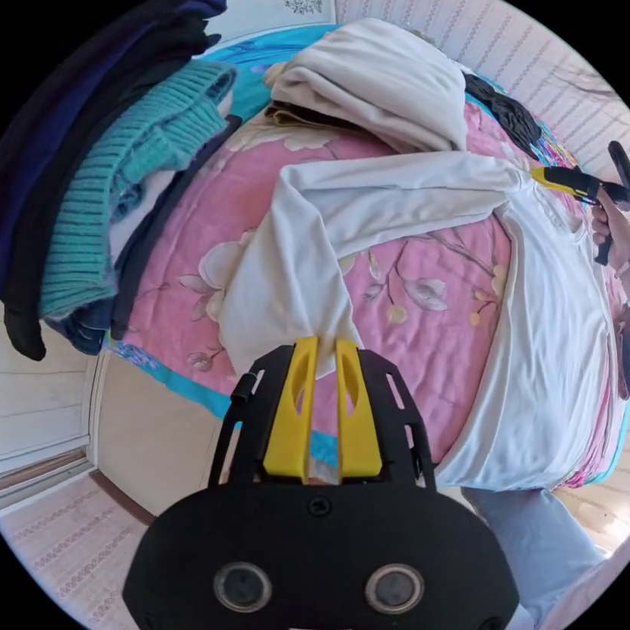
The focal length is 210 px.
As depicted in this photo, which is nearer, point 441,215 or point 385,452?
point 385,452

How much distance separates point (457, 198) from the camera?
232mm

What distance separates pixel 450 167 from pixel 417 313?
214 millimetres

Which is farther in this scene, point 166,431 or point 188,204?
point 166,431

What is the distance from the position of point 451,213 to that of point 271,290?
0.810 feet

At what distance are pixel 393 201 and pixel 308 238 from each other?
0.383 ft

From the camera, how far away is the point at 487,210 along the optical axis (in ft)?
0.750

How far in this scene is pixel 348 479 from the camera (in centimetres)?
5.5

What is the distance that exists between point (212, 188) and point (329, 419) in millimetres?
300

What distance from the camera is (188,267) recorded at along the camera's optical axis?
0.687 feet

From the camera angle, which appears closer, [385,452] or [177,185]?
[385,452]

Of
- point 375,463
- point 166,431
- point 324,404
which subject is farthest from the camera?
point 166,431

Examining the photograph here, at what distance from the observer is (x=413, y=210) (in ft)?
0.747

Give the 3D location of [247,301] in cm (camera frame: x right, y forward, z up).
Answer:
(-6.4, 19.8, 1.4)

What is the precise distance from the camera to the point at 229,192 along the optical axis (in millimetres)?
222

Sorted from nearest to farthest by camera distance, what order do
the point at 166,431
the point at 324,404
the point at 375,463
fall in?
the point at 375,463 → the point at 324,404 → the point at 166,431

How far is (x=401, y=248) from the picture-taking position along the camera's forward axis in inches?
8.63

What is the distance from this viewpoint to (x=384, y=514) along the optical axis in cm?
3.8

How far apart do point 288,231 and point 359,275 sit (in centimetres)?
8.1

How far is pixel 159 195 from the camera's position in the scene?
18.5 cm

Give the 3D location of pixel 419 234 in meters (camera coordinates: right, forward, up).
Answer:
(0.118, 0.223, 0.096)

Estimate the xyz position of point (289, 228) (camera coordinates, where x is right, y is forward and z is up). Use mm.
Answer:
(-25, 201, 84)

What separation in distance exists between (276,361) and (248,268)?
0.131 metres
